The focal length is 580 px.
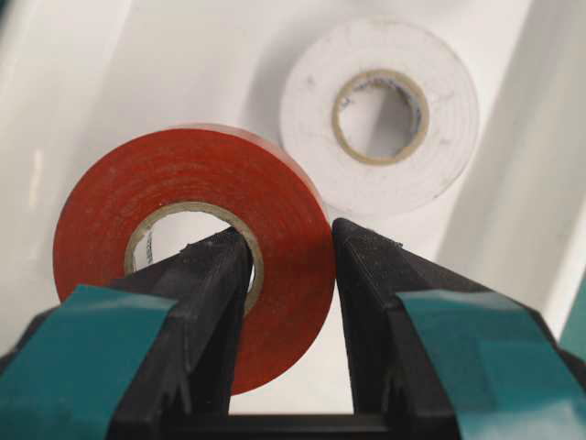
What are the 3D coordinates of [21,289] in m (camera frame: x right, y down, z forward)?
(-0.113, 0.032, 0.250)

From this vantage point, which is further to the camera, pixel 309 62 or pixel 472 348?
pixel 309 62

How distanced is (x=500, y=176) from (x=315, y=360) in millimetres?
110

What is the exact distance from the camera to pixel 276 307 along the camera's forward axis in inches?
5.84

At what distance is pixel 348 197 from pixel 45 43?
0.129m

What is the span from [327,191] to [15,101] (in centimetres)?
12.1

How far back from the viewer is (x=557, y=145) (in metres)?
0.226

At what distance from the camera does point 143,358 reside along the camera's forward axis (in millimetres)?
89

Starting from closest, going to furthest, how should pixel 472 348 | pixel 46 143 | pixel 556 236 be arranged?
pixel 472 348 < pixel 556 236 < pixel 46 143

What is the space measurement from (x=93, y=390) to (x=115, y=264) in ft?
0.205

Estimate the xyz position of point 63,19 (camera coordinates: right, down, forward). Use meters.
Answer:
(-0.085, -0.075, 0.223)

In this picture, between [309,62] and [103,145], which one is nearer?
[309,62]

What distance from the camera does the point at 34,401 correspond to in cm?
8.1

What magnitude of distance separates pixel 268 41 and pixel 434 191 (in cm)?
9.5

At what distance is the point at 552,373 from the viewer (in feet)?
0.289

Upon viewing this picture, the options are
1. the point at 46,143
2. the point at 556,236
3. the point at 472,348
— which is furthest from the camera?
the point at 46,143

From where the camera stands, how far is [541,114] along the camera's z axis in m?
0.240

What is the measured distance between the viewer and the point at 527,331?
0.298ft

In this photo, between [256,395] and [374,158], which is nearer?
[374,158]

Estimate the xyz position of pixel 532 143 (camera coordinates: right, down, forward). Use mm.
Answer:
(102, -29, 239)

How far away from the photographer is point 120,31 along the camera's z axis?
0.825 feet

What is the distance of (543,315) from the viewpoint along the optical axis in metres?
0.095
